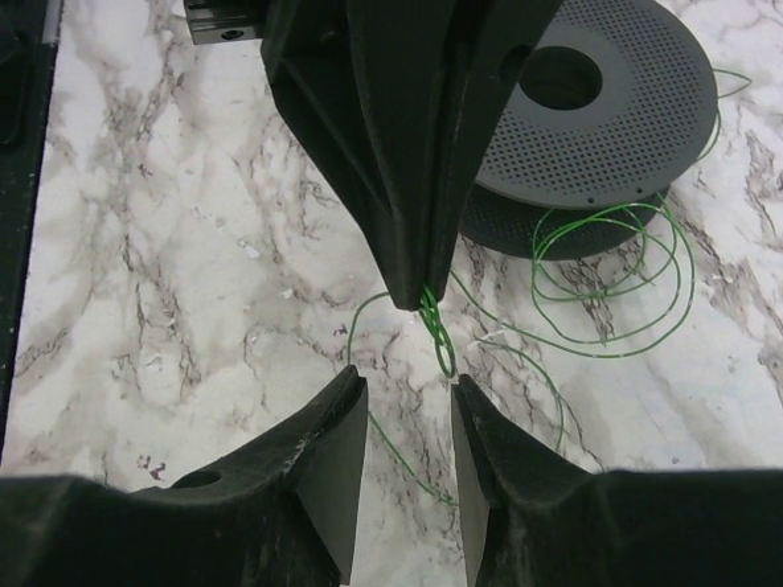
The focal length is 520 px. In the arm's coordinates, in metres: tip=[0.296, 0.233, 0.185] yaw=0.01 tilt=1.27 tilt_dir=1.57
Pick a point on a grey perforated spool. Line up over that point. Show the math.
Grey perforated spool: pixel (624, 120)
Where the gripper would land: (408, 464)
Error right in the image ≈ 0.133 m
Error up in the image ≈ 0.195 m
Image right, in the arm's axes = (cos(yaw), sin(yaw)) = (cos(0.01), sin(0.01)) = (1.000, 0.010)
Image up, in the arm's axes = (-sin(yaw), cos(yaw)) = (-0.010, 1.000)
Move = error right × image right + error up × image up = 0.133 × (1.000, 0.010) + 0.195 × (-0.010, 1.000) = (0.131, 0.196) m
Target = tip + move = (0.296, 0.233) + (0.131, 0.196) = (0.427, 0.429) m
Distance to move = √(0.131² + 0.196²) = 0.236 m
Lined up before the move (within 0.02 m)? 0.236 ≥ 0.02, so no
